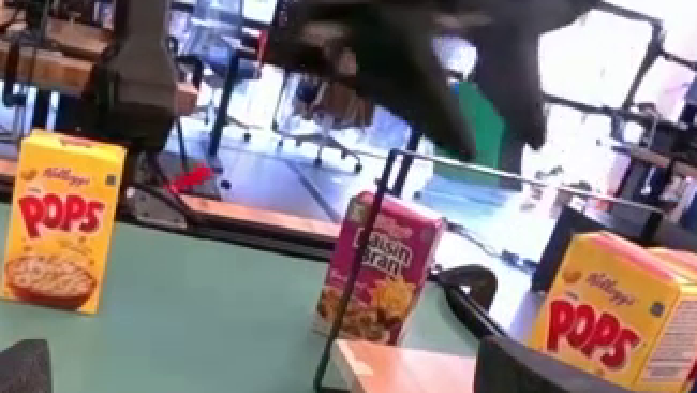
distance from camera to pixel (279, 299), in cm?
Depth: 70.4 cm.
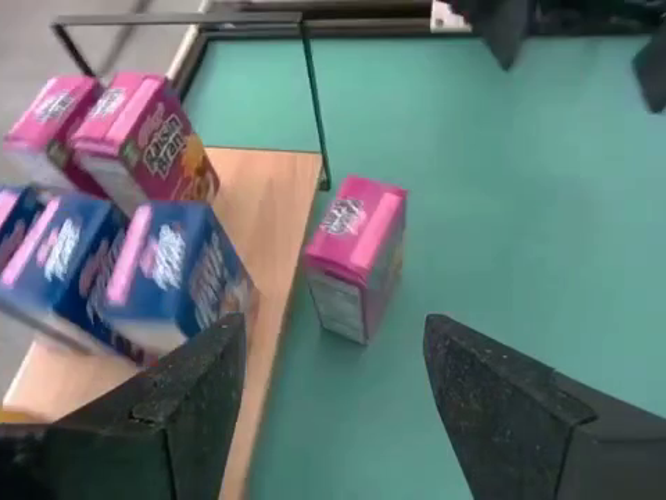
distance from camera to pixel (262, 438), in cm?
Depth: 33.2 cm.
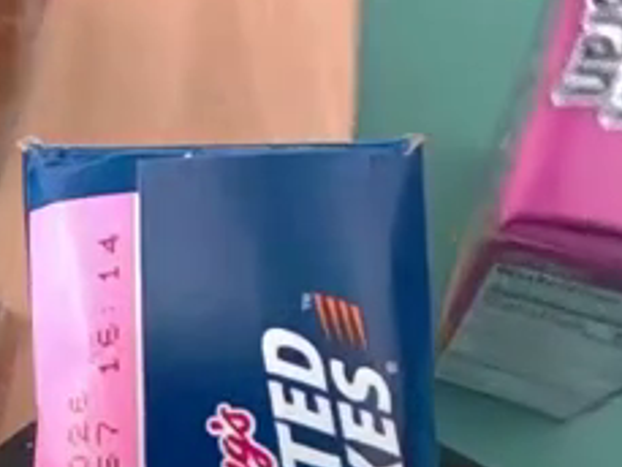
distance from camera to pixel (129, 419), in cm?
Depth: 7.7 cm.
